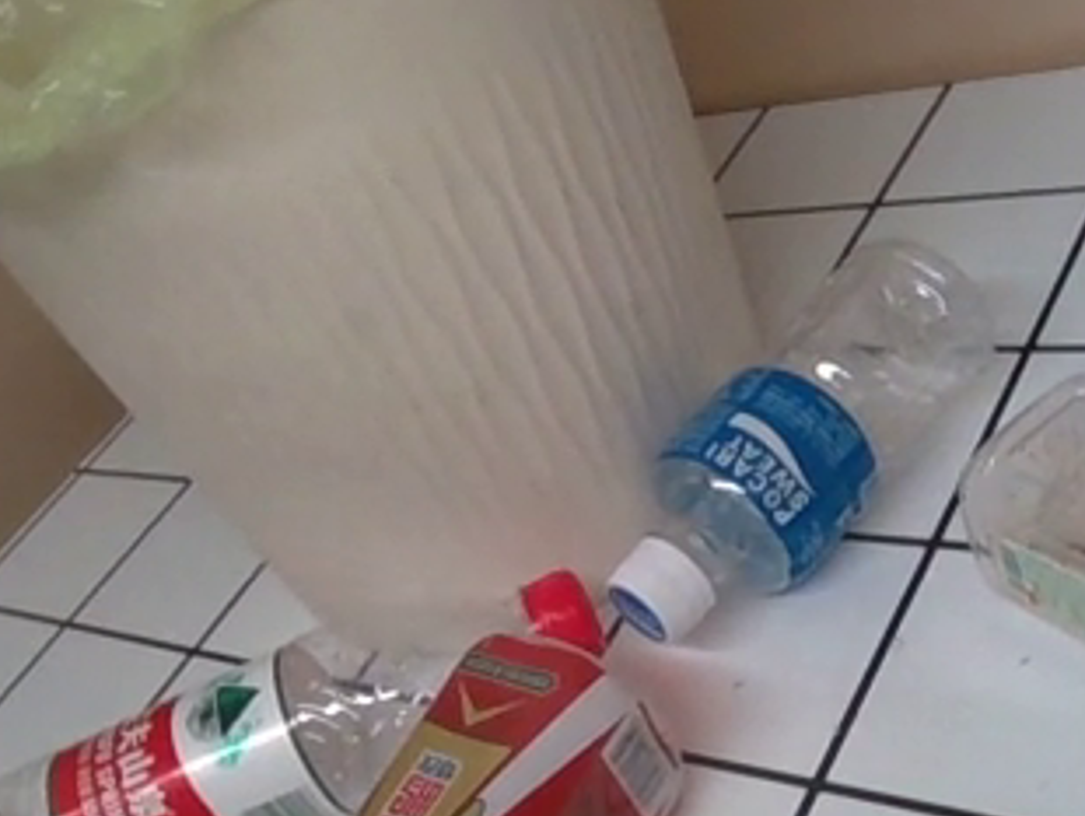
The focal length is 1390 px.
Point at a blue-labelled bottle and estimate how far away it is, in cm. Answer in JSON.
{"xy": [768, 474], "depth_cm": 43.2}
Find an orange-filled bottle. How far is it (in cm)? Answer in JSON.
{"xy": [533, 782], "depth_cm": 37.5}
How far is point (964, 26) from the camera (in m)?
0.641
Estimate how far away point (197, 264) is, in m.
0.392
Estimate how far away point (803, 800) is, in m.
0.407
